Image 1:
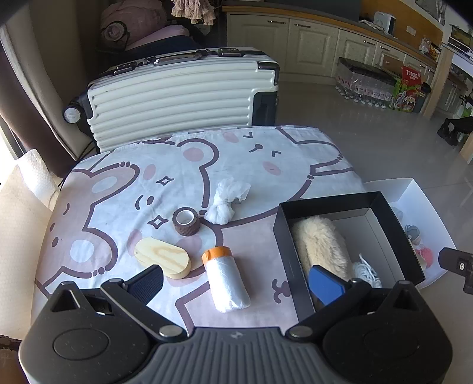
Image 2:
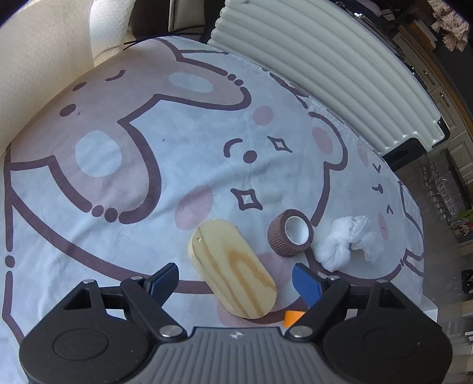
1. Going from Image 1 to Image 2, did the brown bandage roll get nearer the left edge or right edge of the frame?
Right edge.
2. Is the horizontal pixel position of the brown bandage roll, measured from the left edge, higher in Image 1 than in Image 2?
No.
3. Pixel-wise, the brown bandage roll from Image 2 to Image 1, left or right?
Left.
